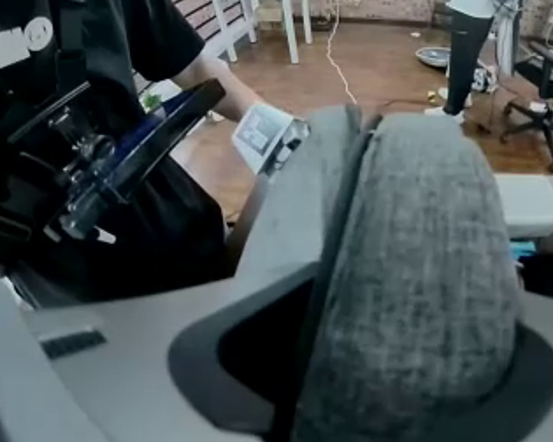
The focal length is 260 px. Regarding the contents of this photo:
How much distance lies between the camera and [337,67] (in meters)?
2.033

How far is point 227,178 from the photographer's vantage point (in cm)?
170.2

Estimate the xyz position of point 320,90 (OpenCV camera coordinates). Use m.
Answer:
(0.310, -1.019, 1.914)

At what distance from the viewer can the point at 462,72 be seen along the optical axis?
106.5 centimetres

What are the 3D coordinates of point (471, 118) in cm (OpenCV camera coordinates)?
(136.3, -65.9, 143.7)

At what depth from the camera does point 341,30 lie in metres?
2.397

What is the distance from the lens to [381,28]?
7.409 ft

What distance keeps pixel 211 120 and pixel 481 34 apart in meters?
1.939

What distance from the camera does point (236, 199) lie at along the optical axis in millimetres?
1618

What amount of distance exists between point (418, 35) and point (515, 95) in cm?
130.1

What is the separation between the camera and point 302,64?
2.169 metres

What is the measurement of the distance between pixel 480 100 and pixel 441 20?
1.381 m

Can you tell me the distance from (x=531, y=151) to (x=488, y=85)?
2.291 ft

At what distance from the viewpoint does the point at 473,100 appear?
1.507 metres

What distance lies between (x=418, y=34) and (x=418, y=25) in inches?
9.51

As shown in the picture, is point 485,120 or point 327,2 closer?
point 485,120

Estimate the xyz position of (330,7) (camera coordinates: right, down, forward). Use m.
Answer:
(0.503, -2.470, 2.415)

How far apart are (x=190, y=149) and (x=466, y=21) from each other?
1930 millimetres

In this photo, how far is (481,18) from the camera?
766 mm
